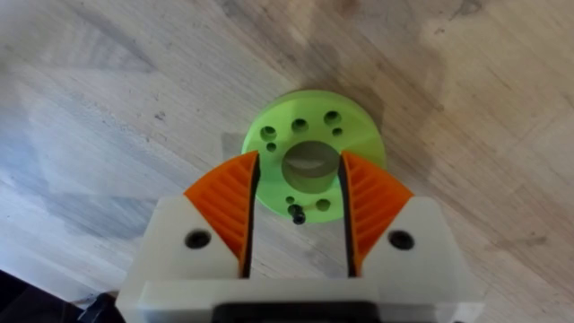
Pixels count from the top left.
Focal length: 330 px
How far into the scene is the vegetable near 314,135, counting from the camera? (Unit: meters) 0.204
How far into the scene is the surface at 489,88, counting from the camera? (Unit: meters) 0.186
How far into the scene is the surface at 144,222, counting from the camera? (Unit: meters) 0.257
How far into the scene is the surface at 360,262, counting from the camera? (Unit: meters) 0.112
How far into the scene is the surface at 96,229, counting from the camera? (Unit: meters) 0.265
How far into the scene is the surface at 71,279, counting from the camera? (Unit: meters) 0.299
